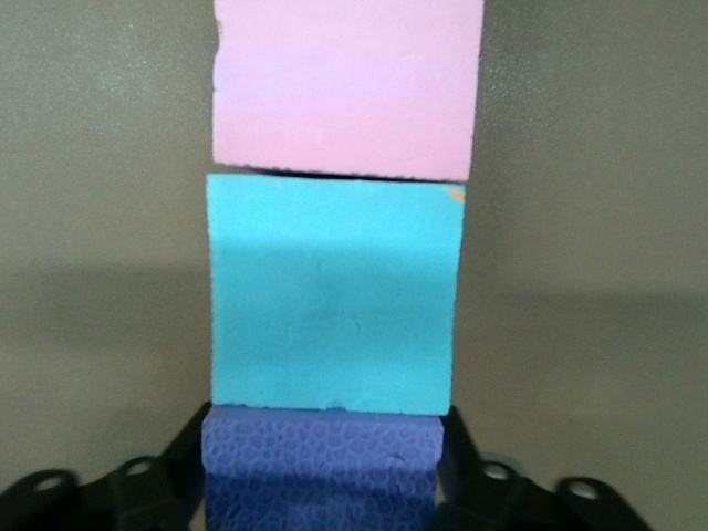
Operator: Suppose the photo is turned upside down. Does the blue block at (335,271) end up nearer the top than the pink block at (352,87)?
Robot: yes
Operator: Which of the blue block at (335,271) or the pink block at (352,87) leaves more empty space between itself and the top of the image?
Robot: the blue block
